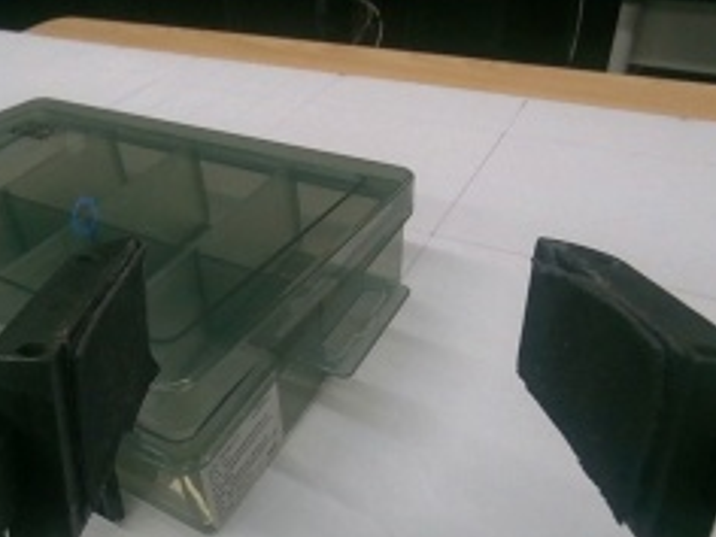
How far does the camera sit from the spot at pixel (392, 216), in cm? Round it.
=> 23
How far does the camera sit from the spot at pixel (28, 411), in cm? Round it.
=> 7
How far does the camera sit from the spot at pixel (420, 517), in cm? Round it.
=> 18
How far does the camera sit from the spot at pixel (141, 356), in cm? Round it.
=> 10
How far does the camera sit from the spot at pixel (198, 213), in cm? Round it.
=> 29
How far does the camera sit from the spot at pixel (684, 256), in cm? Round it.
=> 27
